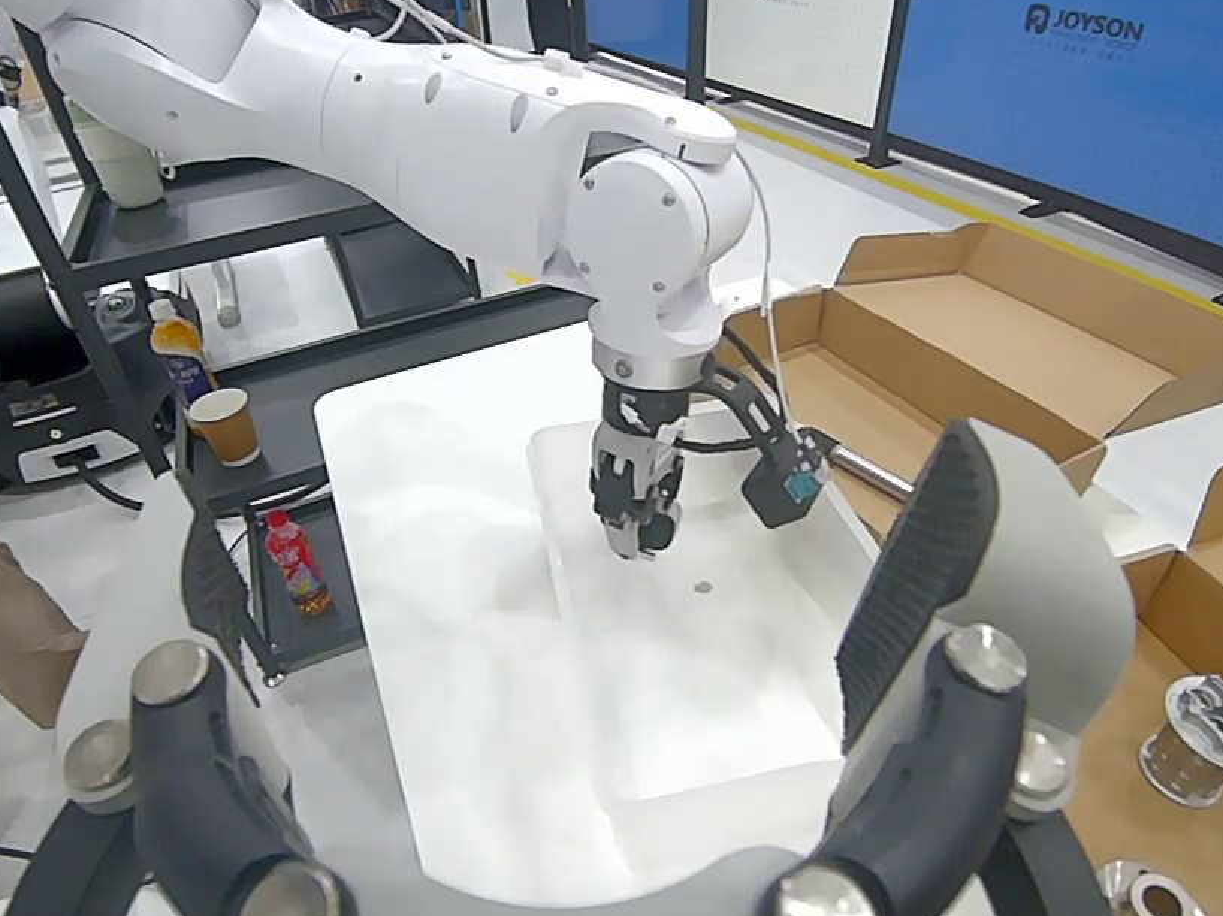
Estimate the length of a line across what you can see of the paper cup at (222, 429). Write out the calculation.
Physical size ~ 11.7 cm
Edge pixels: (213, 390), (231, 465)
Apparent size = sqrt((231 - 213)**2 + (465 - 390)**2) = 77 px
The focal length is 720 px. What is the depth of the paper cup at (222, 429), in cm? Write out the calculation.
Depth = focal length * physical size / apparent size = 720 * 11.7 / 77 = 109.4 cm
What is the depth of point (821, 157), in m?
3.113
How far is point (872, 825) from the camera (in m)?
0.064
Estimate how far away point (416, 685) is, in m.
0.462
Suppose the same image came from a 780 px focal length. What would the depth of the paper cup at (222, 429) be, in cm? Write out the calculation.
Depth = focal length * physical size / apparent size = 780 * 11.7 / 77 = 118.5 cm
